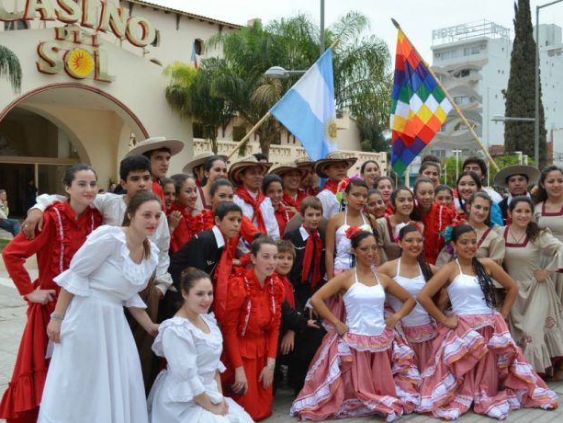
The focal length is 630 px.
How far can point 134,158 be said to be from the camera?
15.1ft

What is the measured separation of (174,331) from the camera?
13.3 feet

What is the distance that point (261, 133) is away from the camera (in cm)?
2213

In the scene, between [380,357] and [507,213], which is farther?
[507,213]

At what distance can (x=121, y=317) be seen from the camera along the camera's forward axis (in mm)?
3953

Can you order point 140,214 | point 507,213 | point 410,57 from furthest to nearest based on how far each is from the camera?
point 410,57 → point 507,213 → point 140,214

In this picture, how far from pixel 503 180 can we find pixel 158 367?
13.6 ft

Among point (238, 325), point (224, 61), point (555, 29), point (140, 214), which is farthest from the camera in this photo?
point (555, 29)

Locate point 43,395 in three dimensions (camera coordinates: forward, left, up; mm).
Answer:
(3844, 1442, -1116)

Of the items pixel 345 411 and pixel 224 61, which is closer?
pixel 345 411

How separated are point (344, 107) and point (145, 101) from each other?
672 centimetres

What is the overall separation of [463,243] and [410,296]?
61 cm

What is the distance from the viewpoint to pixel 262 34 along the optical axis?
21.4 meters

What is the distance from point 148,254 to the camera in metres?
4.04

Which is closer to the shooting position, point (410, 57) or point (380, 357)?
point (380, 357)

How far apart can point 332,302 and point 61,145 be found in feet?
73.7

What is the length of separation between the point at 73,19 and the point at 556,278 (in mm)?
16825

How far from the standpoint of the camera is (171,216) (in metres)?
5.09

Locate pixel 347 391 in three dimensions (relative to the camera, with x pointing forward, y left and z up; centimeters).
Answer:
(498, -52, -142)

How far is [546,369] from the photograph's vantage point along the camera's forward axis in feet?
18.8

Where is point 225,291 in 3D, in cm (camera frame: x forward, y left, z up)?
(468, 41, -59)

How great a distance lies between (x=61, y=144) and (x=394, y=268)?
22620 mm

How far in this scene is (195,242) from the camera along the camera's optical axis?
479 cm
